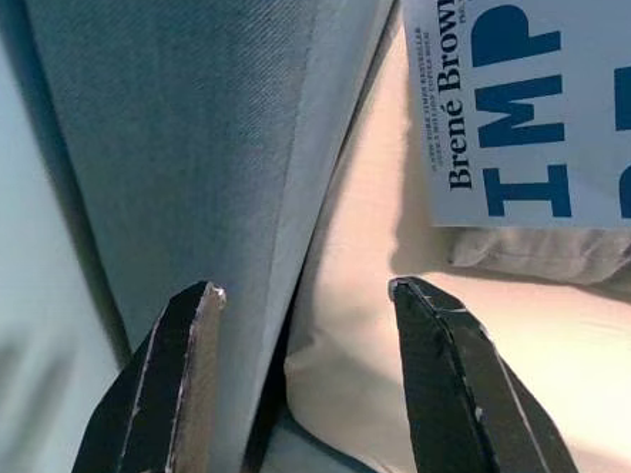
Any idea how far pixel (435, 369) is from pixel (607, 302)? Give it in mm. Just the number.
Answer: 475
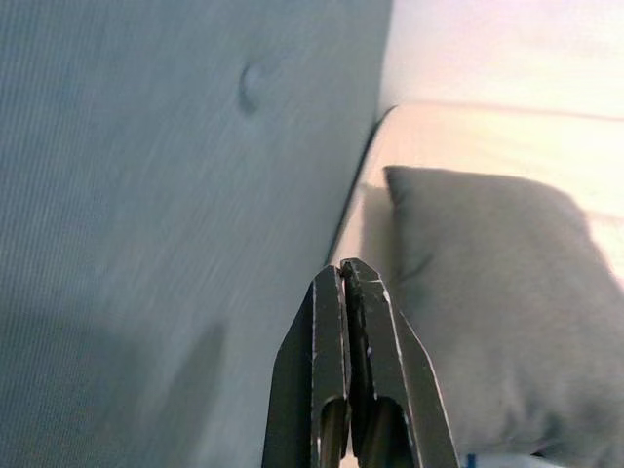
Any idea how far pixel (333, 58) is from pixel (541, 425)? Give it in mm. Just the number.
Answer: 351
